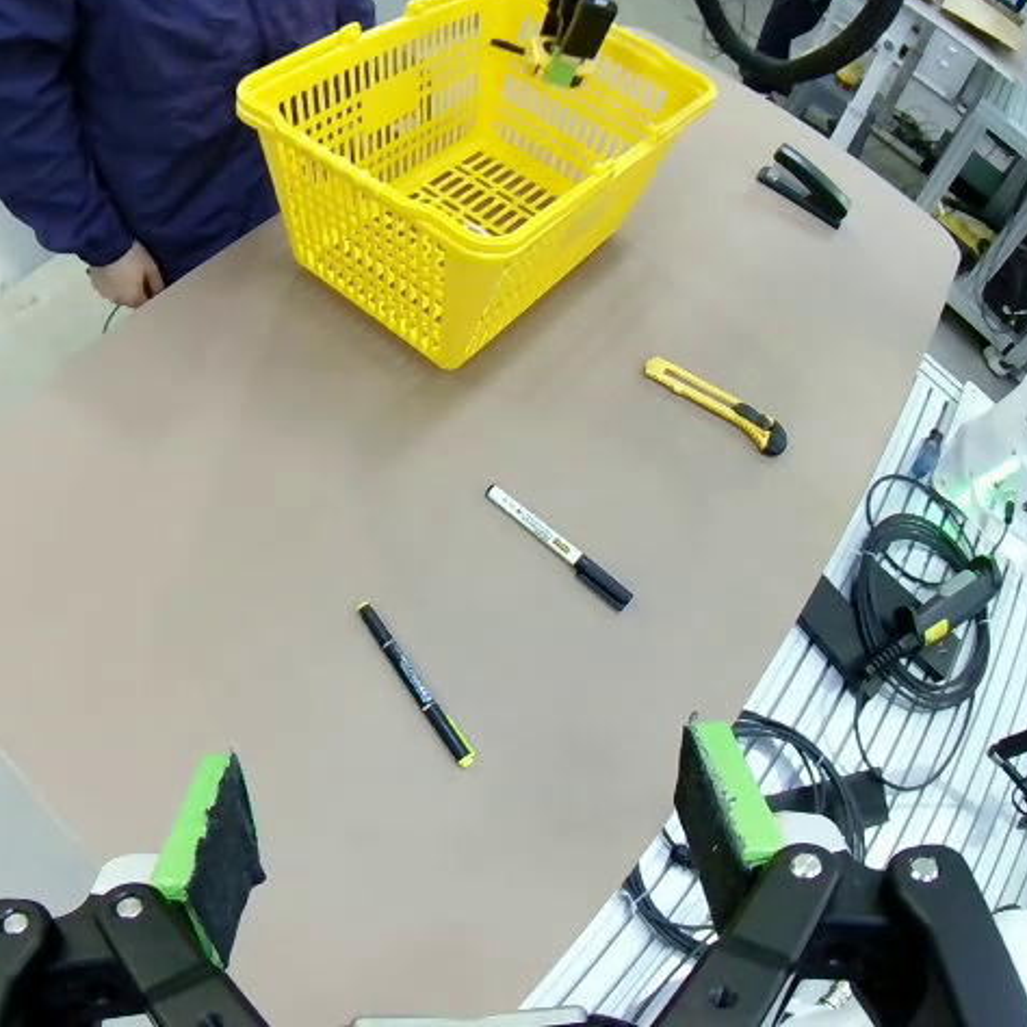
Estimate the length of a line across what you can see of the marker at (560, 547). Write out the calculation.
Real size ≈ 13.5 cm
Edges: (491, 488), (626, 603)
Size in the image = √((626 − 491)² + (603 − 488)²) = 177 px
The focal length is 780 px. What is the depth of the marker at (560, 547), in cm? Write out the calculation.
Distance from the camera = focal length × real size ÷ size in the image = 780 × 13.5 ÷ 177 = 59.5 cm
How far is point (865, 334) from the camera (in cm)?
73.9
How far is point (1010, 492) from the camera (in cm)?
78.1
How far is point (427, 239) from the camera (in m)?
0.495
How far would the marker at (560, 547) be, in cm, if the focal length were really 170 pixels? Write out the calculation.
Distance from the camera = focal length × real size ÷ size in the image = 170 × 13.5 ÷ 177 = 13.0 cm
